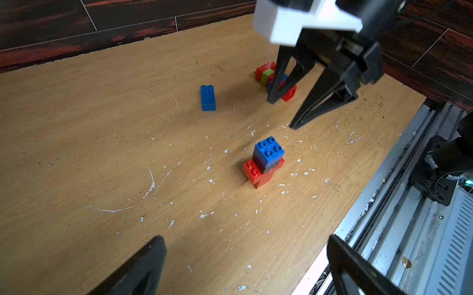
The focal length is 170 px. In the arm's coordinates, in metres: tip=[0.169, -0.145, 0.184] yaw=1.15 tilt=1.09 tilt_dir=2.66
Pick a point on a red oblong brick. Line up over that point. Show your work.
Red oblong brick: at (255, 176)
Where the gripper would land: (226, 261)
Offset right in the image: about 0.038 m
Offset up in the image: about 0.102 m
Image right, in the arm's axes = (cos(yaw), sin(yaw)) = (cos(1.15), sin(1.15)) = (0.408, 0.913)
Image up, in the arm's axes = (-sin(yaw), cos(yaw)) = (-0.913, 0.408)
Move = offset right * image right + offset up * image up = 0.038 * (0.408, 0.913) + 0.102 * (-0.913, 0.408) = (-0.078, 0.076) m
Goal = tip + move = (0.169, -0.145) + (-0.078, 0.076) = (0.091, -0.069) m
Length of the move = sqrt((-0.078)^2 + 0.076^2) = 0.109 m
Lined up to begin with (within 0.02 m)? 0.109 >= 0.02, so no
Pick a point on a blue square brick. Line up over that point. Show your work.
Blue square brick: at (269, 150)
Where the gripper would land: (226, 261)
Offset right in the image: about 0.049 m
Offset up in the image: about 0.120 m
Image right, in the arm's axes = (cos(yaw), sin(yaw)) = (cos(1.15), sin(1.15)) = (0.408, 0.913)
Image up, in the arm's axes = (-sin(yaw), cos(yaw)) = (-0.913, 0.408)
Move = offset right * image right + offset up * image up = 0.049 * (0.408, 0.913) + 0.120 * (-0.913, 0.408) = (-0.090, 0.094) m
Goal = tip + move = (0.169, -0.145) + (-0.090, 0.094) = (0.079, -0.051) m
Length of the move = sqrt((-0.090)^2 + 0.094^2) = 0.130 m
Lined up to begin with (within 0.02 m)? 0.130 >= 0.02, so no
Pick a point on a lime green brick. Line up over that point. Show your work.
Lime green brick: at (266, 75)
Where the gripper would land: (226, 261)
Offset right in the image: about 0.086 m
Offset up in the image: about 0.391 m
Image right, in the arm's axes = (cos(yaw), sin(yaw)) = (cos(1.15), sin(1.15)) = (0.408, 0.913)
Image up, in the arm's axes = (-sin(yaw), cos(yaw)) = (-0.913, 0.408)
Move = offset right * image right + offset up * image up = 0.086 * (0.408, 0.913) + 0.391 * (-0.913, 0.408) = (-0.322, 0.238) m
Goal = tip + move = (0.169, -0.145) + (-0.322, 0.238) = (-0.153, 0.093) m
Length of the move = sqrt((-0.322)^2 + 0.238^2) = 0.400 m
Lined up to begin with (within 0.02 m)? 0.400 >= 0.02, so no
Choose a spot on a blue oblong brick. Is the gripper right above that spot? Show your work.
Blue oblong brick: at (208, 98)
Where the gripper would land: (226, 261)
Offset right in the image: about -0.059 m
Offset up in the image: about 0.298 m
Image right, in the arm's axes = (cos(yaw), sin(yaw)) = (cos(1.15), sin(1.15)) = (0.408, 0.913)
Image up, in the arm's axes = (-sin(yaw), cos(yaw)) = (-0.913, 0.408)
Move = offset right * image right + offset up * image up = -0.059 * (0.408, 0.913) + 0.298 * (-0.913, 0.408) = (-0.296, 0.068) m
Goal = tip + move = (0.169, -0.145) + (-0.296, 0.068) = (-0.127, -0.077) m
Length of the move = sqrt((-0.296)^2 + 0.068^2) = 0.304 m
Lined up (within 0.02 m)? 0.304 >= 0.02, so no
